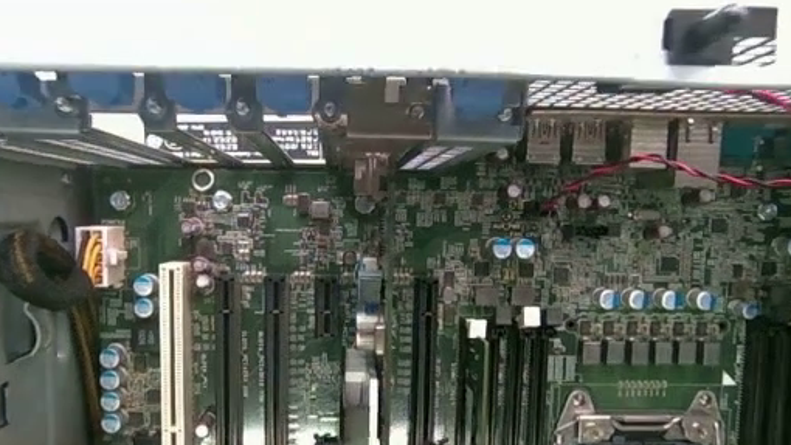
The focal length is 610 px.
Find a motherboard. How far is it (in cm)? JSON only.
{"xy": [526, 321], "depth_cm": 23.9}
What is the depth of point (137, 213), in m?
0.250
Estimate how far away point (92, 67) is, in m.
0.100
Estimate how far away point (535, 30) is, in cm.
10.1
